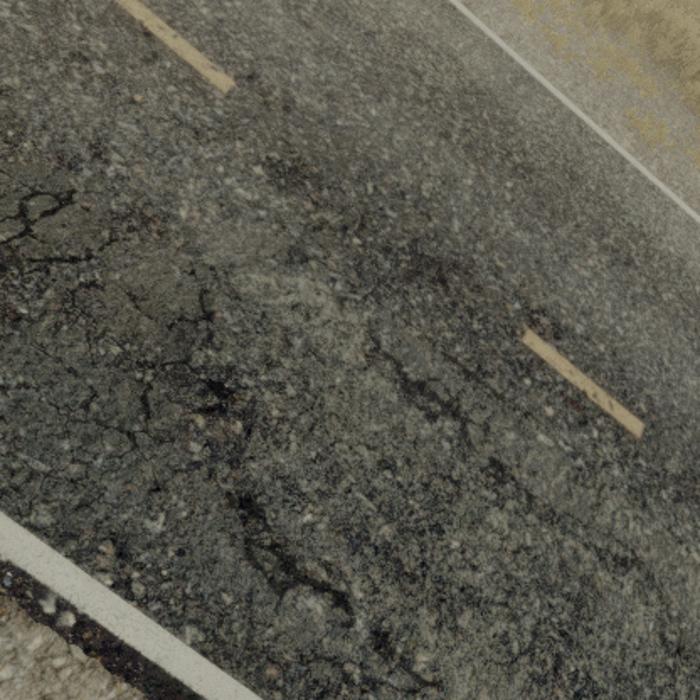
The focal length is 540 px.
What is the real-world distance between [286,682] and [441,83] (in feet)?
18.9

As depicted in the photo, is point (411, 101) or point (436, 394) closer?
point (436, 394)

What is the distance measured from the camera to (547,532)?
4552 mm

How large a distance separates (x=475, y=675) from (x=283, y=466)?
2.01 metres

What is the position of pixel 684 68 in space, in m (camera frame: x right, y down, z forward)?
(5.51, -4.68, 8.93)

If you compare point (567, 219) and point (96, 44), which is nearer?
point (96, 44)

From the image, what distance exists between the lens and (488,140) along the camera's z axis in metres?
5.86

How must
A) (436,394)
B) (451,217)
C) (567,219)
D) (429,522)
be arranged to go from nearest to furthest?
(429,522), (436,394), (451,217), (567,219)

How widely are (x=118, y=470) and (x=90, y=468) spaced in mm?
170

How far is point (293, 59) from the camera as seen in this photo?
5.02m

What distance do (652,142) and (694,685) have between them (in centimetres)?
649

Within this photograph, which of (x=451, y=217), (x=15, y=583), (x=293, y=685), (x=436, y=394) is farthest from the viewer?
(x=451, y=217)

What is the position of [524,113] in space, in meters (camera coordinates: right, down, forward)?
(2.05, -2.81, 6.34)

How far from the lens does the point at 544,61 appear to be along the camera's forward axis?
7243mm

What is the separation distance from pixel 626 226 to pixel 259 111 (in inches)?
176

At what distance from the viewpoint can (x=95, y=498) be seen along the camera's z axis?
3.33 m

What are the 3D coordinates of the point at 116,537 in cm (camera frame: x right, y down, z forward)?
(-144, 115, 332)

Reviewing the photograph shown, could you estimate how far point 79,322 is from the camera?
3.56 metres

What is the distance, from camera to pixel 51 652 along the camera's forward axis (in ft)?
10.3

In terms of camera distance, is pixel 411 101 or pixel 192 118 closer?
pixel 192 118

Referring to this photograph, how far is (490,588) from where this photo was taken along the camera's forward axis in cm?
421

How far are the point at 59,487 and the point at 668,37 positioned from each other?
10.1 metres

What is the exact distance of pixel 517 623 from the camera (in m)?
4.22
